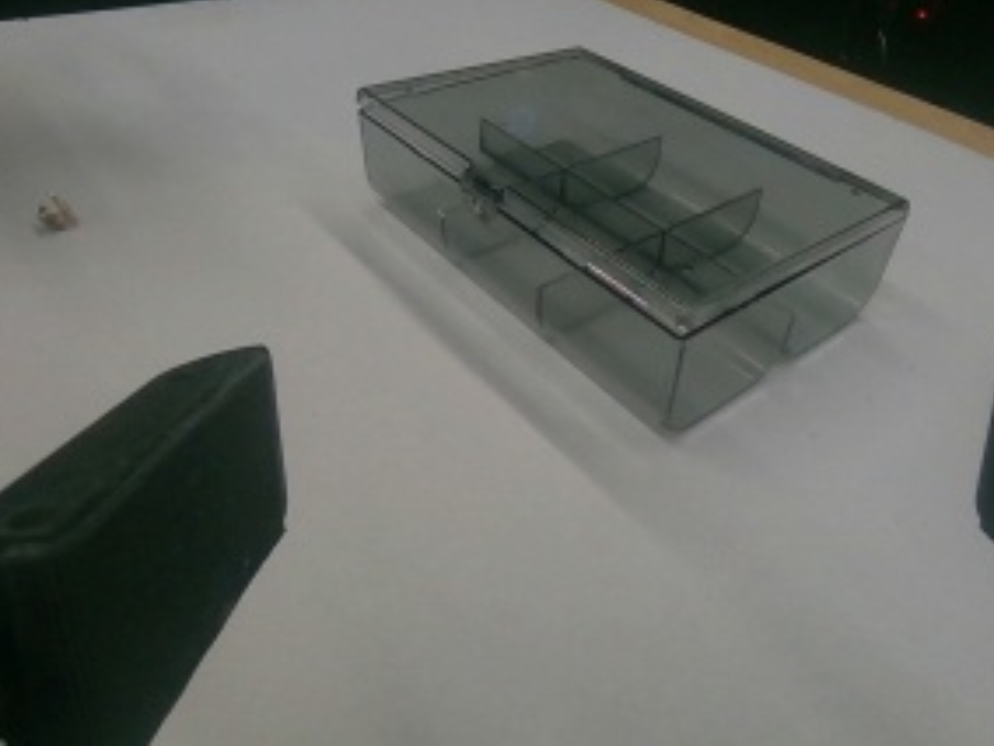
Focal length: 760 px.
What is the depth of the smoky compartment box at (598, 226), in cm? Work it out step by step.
True size ~ 20.0 cm
Endpoints: (361, 114), (829, 336)
Apparent size = sqrt((829 - 361)**2 + (336 - 114)**2) = 518 px
Distance = focal length * true size / apparent size = 760 * 20.0 / 518 = 29.3 cm
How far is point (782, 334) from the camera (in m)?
0.252
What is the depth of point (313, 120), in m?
0.401
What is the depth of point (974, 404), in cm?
26.2
